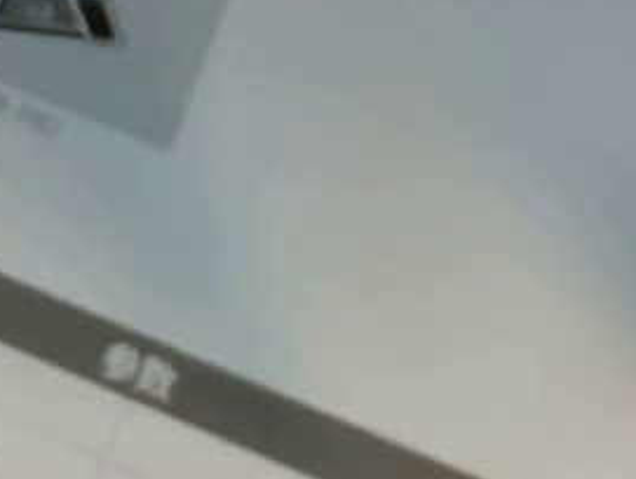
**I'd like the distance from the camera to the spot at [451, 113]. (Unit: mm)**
164 mm

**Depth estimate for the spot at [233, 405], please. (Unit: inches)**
6.6 in

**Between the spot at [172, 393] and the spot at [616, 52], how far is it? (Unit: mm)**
64 mm

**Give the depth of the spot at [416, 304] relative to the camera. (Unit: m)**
0.165 m

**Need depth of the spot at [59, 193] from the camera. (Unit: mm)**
173 mm

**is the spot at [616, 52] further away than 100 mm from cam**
yes

